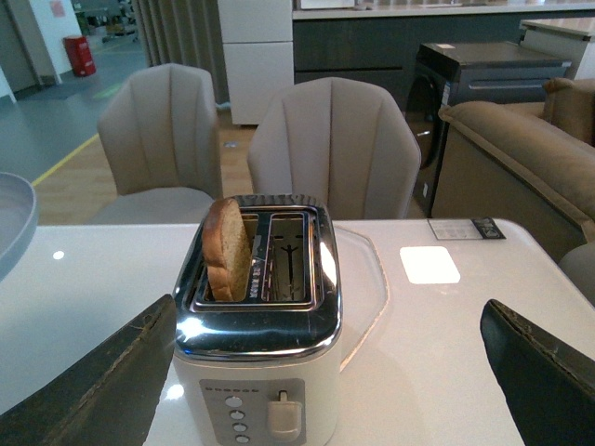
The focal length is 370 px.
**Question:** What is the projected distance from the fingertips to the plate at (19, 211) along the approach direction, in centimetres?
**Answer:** Roughly 22.5 cm ahead of the tips.

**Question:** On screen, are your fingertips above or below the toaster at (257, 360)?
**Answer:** The fingertips appear above the toaster at (257, 360) in the camera image.

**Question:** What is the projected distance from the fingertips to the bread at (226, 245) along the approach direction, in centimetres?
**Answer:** Roughly 21.6 cm ahead of the tips.

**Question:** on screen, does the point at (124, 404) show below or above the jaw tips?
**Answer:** In the camera image, the point at (124, 404) is below the jaw tips.

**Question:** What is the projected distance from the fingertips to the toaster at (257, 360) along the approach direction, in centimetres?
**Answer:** Roughly 11.2 cm ahead of the tips.

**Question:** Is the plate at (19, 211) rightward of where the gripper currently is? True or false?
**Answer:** False.

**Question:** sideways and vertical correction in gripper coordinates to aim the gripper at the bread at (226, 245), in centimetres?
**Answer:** The alignment correction needed for the bread at (226, 245) in the gripper's frame is 7.5 cm to the left and 11.9 cm down.

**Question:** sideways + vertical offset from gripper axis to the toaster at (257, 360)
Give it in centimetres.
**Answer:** The gripper should go 3.8 cm to the left and 15.3 cm down.

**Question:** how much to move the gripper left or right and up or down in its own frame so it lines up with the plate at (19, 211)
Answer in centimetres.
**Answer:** To line the gripper up with the plate at (19, 211) in its own frame, it should move 26.6 cm to the left and 8.8 cm down.

